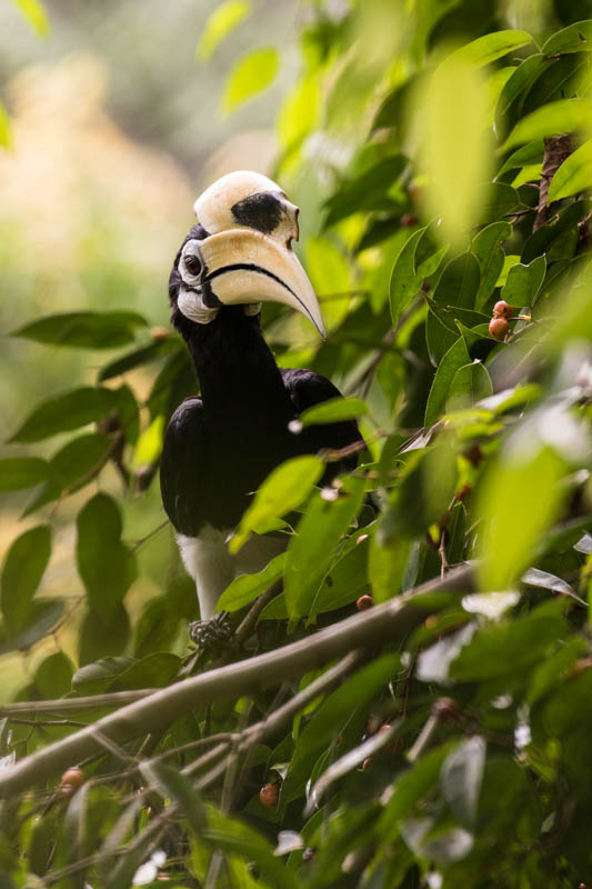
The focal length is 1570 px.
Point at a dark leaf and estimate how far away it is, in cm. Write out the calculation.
Pixel: (83, 329)
Opposite edges: (11, 333), (146, 326)
Apparent span = √((146 − 11)² + (333 − 326)²) = 135 px
Physical span ≈ 11.4 cm
Distance from the camera = focal length × physical span ÷ apparent span = 1570 × 11.4 ÷ 135 = 132.6 cm
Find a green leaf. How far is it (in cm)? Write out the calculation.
Pixel: (455, 146)
Opposite edges: (453, 243), (458, 52)
Apparent span = √((458 − 453)² + (243 − 52)²) = 191 px
Physical span ≈ 8.4 cm
Distance from the camera = focal length × physical span ÷ apparent span = 1570 × 8.4 ÷ 191 = 69.0 cm
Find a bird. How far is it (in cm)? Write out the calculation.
Pixel: (237, 380)
Opposite edges: (213, 617), (250, 173)
Apparent span = √((250 − 213)² + (617 − 173)²) = 446 px
Physical span ≈ 39.3 cm
Distance from the camera = focal length × physical span ÷ apparent span = 1570 × 39.3 ÷ 446 = 138.3 cm
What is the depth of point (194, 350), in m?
1.427
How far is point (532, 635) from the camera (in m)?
0.800
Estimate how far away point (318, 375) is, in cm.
142.0
